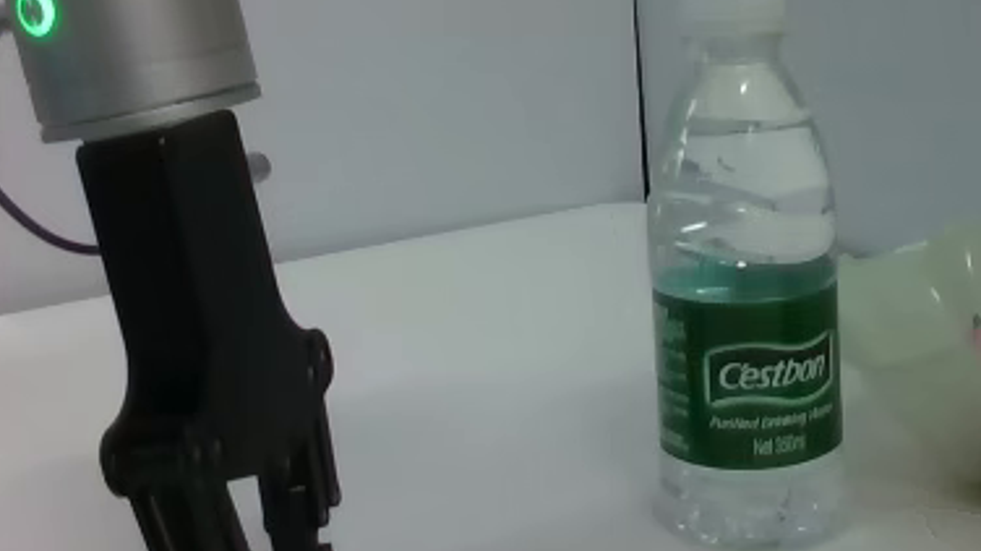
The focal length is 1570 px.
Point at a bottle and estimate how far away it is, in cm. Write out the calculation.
Position in the image: (742, 228)
Edge pixels: (653, 264), (833, 258)
Apparent size = √((833 − 653)² + (264 − 258)²) = 180 px
Actual size ≈ 5.6 cm
Depth = focal length × actual size ÷ apparent size = 1570 × 5.6 ÷ 180 = 48.8 cm
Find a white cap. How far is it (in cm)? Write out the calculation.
Position in the image: (731, 3)
Edge pixels: (681, 7), (783, 2)
Apparent size = √((783 − 681)² + (7 − 2)²) = 102 px
Actual size ≈ 3.1 cm
Depth = focal length × actual size ÷ apparent size = 1570 × 3.1 ÷ 102 = 47.7 cm
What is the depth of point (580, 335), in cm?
74.2
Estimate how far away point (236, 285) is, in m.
0.41
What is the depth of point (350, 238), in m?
0.94
